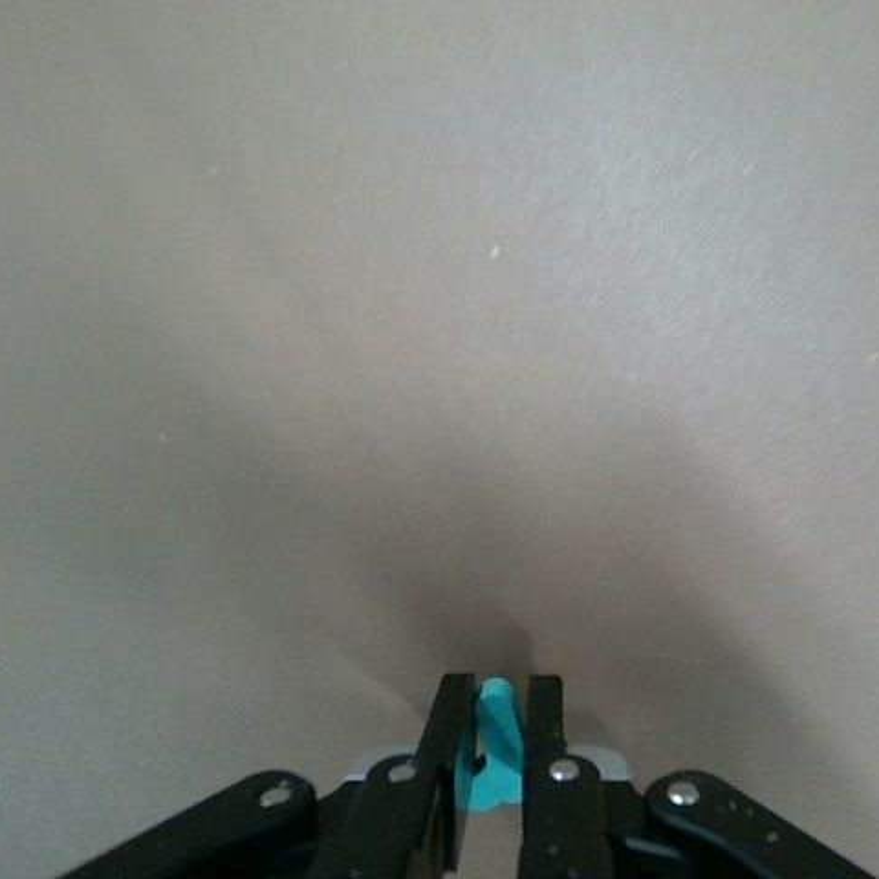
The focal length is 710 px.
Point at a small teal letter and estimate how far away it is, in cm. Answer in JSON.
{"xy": [497, 742], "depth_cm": 15.3}
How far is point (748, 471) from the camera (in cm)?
15.8
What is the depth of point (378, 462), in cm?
16.5
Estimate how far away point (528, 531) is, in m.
0.163
